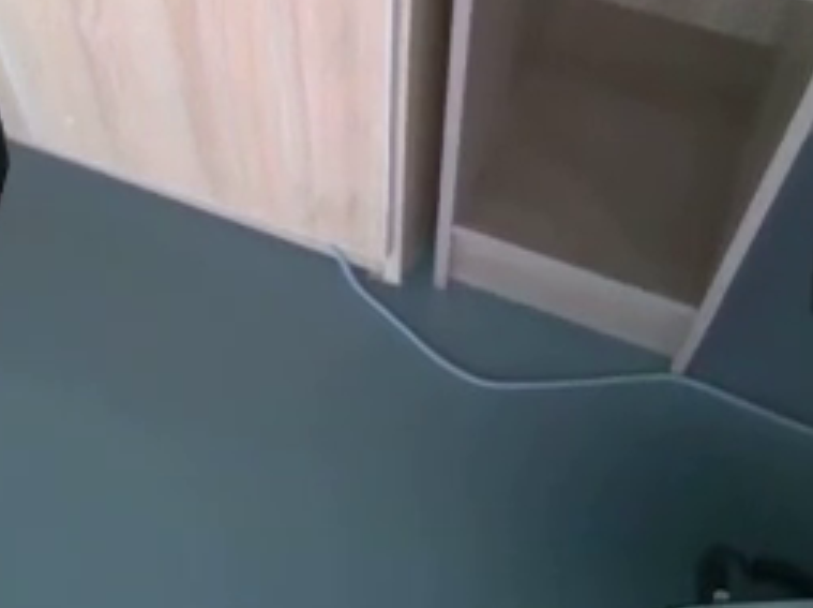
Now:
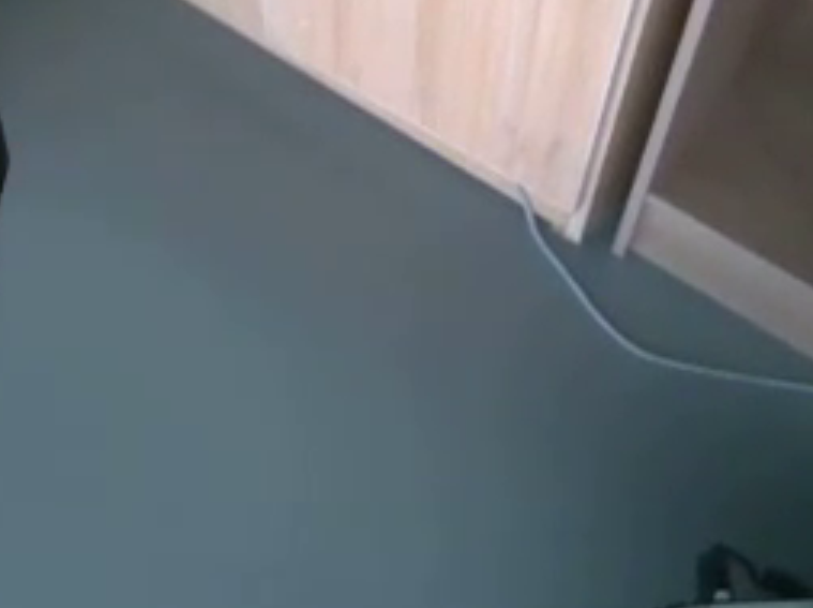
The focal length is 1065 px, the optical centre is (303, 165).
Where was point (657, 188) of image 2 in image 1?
[460, 219]
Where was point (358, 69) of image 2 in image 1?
[137, 156]
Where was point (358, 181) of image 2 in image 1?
[164, 268]
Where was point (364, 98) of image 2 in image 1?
[151, 182]
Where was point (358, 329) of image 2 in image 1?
[194, 428]
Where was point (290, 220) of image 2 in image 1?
[101, 326]
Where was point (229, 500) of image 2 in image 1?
out of view
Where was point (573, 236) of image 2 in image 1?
[392, 278]
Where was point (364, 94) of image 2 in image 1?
[150, 179]
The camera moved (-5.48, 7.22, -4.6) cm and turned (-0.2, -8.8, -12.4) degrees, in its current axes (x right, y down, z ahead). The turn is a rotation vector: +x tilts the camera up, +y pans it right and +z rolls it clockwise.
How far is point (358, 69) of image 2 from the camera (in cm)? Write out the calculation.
Same point in image 1: (137, 156)
Lens distortion: small
With the camera's turn undone = (137, 156) rotated by (0.2, 8.8, 12.4) degrees = (307, 135)
Parallax in y = 135 - 69 = 66 px
Pixels from centre = 135 - 165 = -30 px
Depth = (focal length * move down - pixels from centre * move ahead) / parallax = (1065 * 7.22 - (-30) * (-4.6)) / 66 = (7689.3 - 138) / 66 = 7551.3 / 66 = 114.4 cm
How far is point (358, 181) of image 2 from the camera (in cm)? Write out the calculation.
Same point in image 1: (164, 268)
Lens distortion: small
With the camera's turn undone = (164, 268) rotated by (0.2, 8.8, 12.4) degrees = (309, 249)
Parallax in y = 249 - 181 = 68 px
Pixels from centre = 249 - 165 = 84 px
Depth = (focal length * move down - pixels from centre * move ahead) / parallax = (1065 * 7.22 - 84 * (-4.6)) / 68 = (7689.3 - (-386.4)) / 68 = 8075.7 / 68 = 118.8 cm
